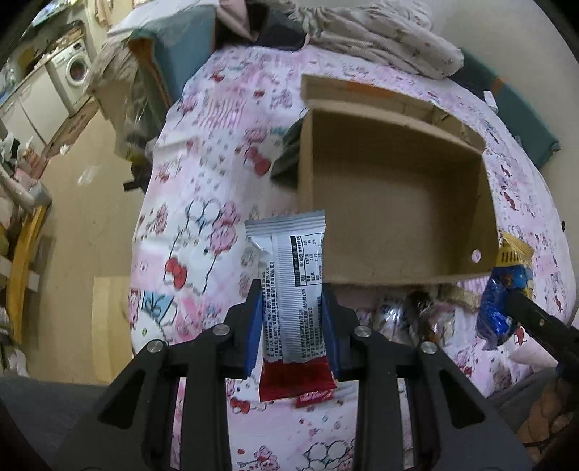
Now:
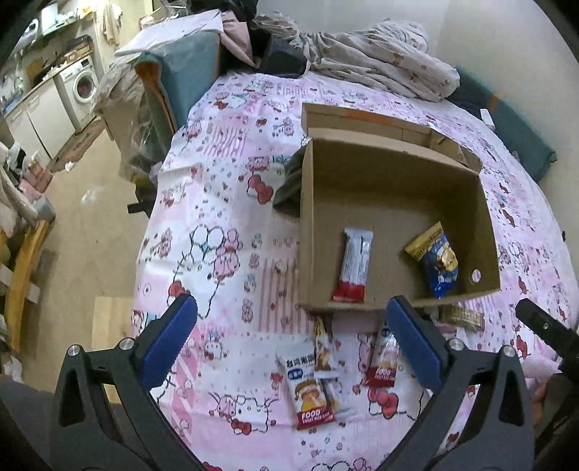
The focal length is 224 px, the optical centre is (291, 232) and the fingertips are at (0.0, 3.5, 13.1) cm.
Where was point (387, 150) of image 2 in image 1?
[388, 123]
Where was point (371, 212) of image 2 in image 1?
[371, 186]
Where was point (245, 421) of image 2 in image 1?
[243, 399]
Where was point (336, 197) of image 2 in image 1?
[336, 170]
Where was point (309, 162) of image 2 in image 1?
[307, 132]
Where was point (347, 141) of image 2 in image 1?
[347, 113]
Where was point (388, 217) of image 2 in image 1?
[389, 192]
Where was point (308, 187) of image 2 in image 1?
[306, 157]
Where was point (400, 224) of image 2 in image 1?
[401, 199]
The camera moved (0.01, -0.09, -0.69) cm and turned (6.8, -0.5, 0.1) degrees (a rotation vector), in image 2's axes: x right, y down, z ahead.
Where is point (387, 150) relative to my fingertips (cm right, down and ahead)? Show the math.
In image 1: (388, 123)
Lens distortion: too large to triangulate
Depth by eye ~ 24.3 cm
Right of the camera ~ 11.9 cm
Down from the camera ~ -10.0 cm
From the fingertips = (right, down, depth) - fingertips = (11.9, -10.0, 24.3) - (0.0, 3.5, 13.1) = (11.9, -13.5, 11.2) cm
Is that point where the fingertips would close? no
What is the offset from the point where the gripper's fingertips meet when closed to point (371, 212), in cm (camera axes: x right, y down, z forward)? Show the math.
In image 1: (371, 186)
Lens distortion: small
Corrected for the turn = (371, 186) rotated by (-6.8, 0.5, -0.1) degrees = (372, 213)
Shift in x = 372 - 371 = 1 px, too small to triangulate
Depth by eye ~ 32.5 cm
Right of the camera ~ 12.2 cm
Down from the camera ~ -3.0 cm
From the fingertips = (right, down, depth) - fingertips = (12.2, -3.0, 32.5) - (0.0, 3.5, 13.1) = (12.2, -6.5, 19.4) cm
Is that point where the fingertips would close? no
